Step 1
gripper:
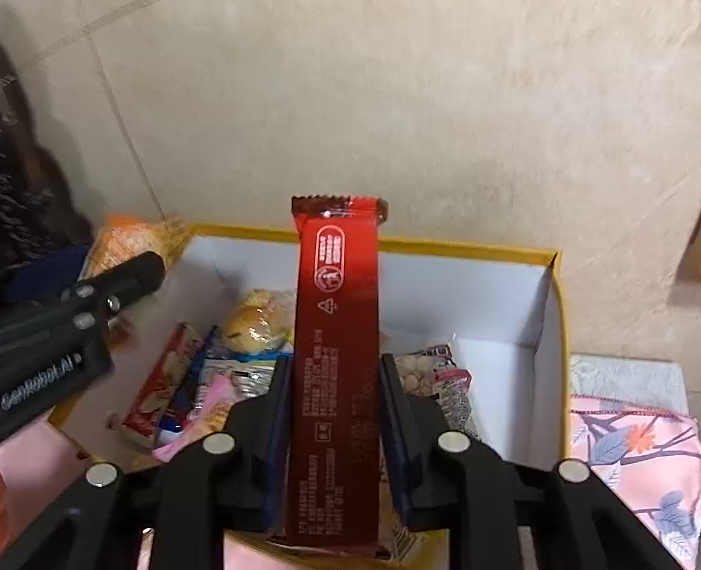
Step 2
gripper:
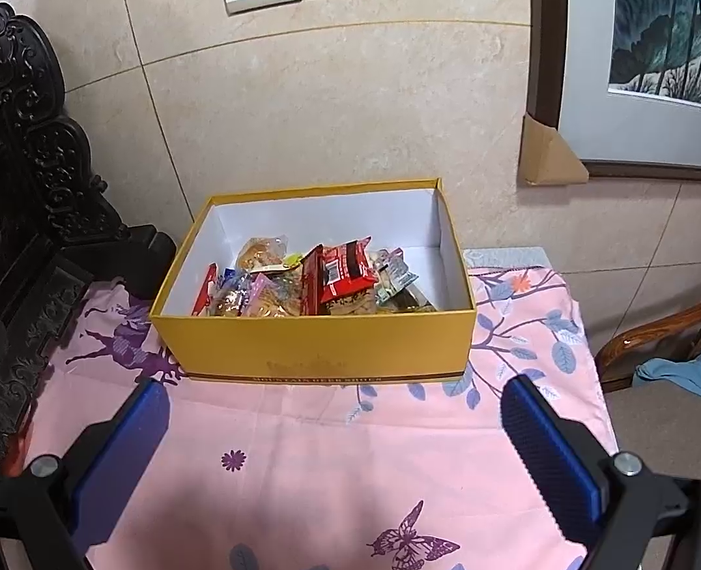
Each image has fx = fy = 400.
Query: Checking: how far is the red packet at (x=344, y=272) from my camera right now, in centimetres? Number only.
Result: 42.5
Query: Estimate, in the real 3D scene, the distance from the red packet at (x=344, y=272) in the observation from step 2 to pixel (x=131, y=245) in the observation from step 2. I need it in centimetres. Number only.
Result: 30.4
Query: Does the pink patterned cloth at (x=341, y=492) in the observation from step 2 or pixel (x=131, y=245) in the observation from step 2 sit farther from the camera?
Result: pixel (x=131, y=245) in the observation from step 2
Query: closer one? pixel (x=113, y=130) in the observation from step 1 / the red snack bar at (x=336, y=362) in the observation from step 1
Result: red snack bar at (x=336, y=362) in the observation from step 1
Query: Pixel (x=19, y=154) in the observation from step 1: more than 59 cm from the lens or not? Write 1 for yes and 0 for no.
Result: 0
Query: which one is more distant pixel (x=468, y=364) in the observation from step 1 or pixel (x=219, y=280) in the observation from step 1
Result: pixel (x=219, y=280) in the observation from step 1
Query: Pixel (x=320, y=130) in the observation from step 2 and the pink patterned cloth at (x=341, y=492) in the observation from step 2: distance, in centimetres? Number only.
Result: 41.1
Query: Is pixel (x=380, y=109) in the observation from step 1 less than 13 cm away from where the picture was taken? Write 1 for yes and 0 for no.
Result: 0
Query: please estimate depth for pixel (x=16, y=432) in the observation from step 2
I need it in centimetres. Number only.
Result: 33.6
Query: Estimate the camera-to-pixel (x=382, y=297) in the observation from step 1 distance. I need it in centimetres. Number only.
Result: 34.5
